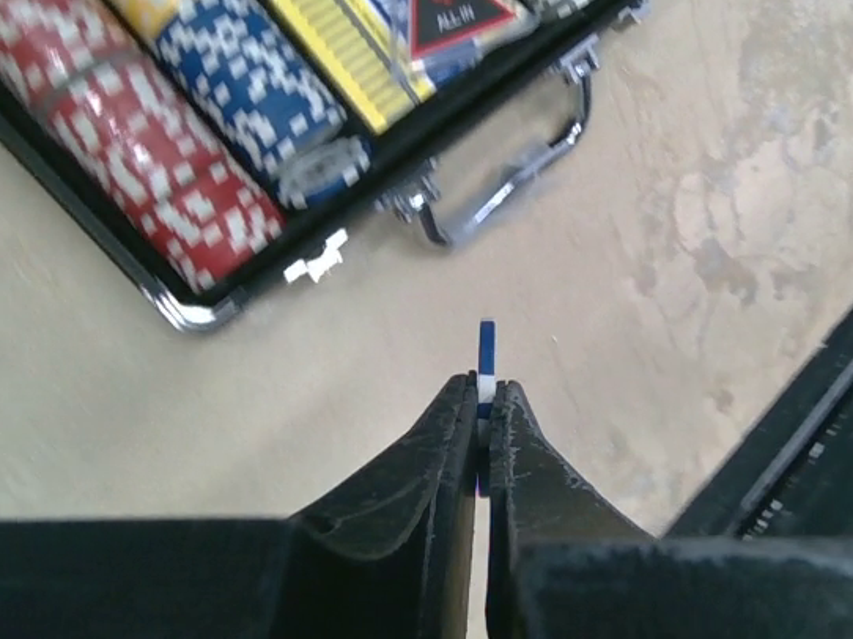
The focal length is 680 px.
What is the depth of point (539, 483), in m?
0.09
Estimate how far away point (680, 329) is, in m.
0.36
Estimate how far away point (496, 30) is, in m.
0.28
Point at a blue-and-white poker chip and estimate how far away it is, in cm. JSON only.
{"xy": [320, 170], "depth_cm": 25.2}
